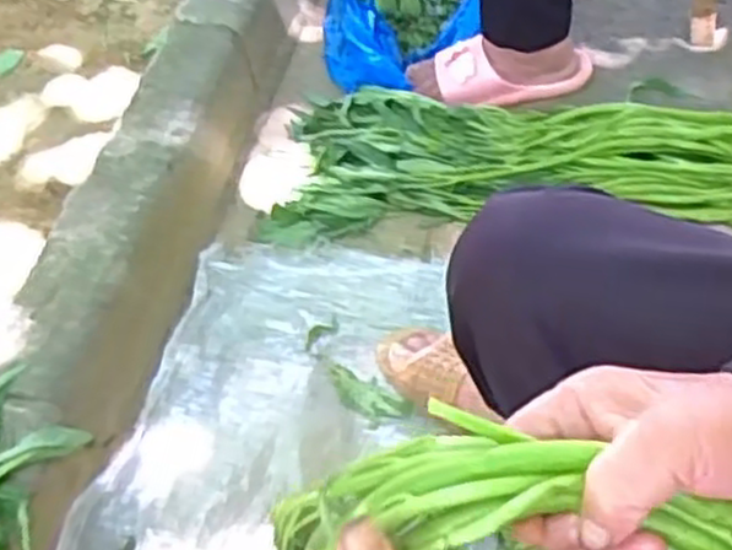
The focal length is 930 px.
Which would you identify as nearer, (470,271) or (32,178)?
(470,271)

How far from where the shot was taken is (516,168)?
1047mm

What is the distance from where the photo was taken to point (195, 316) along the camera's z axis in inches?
42.35

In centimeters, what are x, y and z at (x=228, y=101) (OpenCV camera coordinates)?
(-16.7, -21.6, 116.4)

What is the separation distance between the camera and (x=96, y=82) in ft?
4.231

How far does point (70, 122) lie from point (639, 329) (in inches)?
38.75

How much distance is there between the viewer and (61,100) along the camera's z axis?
50.32 inches

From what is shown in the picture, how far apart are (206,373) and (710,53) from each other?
0.737 meters

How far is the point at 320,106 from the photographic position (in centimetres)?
122.7

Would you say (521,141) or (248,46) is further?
(248,46)

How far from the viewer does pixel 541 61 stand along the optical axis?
1.124m

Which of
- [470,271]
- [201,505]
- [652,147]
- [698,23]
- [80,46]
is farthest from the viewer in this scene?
[80,46]

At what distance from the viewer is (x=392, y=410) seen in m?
0.957

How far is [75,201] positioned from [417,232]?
1.199ft

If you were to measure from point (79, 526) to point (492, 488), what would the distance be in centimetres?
69.6

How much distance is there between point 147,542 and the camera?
0.908 metres

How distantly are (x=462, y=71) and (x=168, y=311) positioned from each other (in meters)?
0.453

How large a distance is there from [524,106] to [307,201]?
29.4 cm

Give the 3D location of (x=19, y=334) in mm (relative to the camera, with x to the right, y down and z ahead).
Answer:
(-317, 51, 933)

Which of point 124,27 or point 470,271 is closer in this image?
point 470,271

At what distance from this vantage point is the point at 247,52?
1.194 meters

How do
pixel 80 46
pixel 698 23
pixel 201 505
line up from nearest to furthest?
pixel 201 505, pixel 698 23, pixel 80 46

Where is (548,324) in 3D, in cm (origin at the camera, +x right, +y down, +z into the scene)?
(9.3, 2.5, 46.7)
